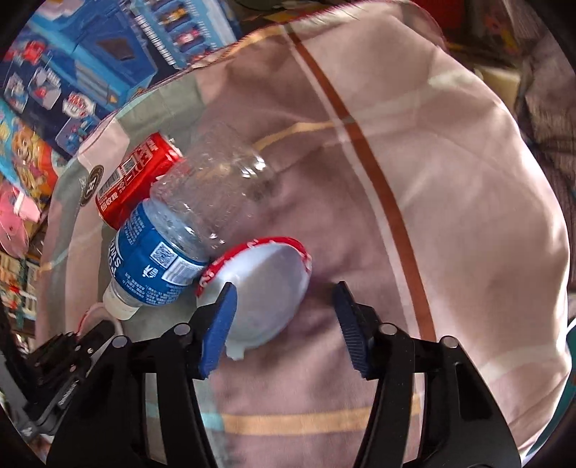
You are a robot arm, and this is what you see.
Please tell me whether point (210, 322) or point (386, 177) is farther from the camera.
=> Between point (210, 322) and point (386, 177), the one lying at greater depth is point (386, 177).
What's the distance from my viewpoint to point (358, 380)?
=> From where the picture was taken, point (358, 380) is about 0.101m away.
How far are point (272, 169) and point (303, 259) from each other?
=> The actual distance between point (272, 169) and point (303, 259) is close to 0.077m.
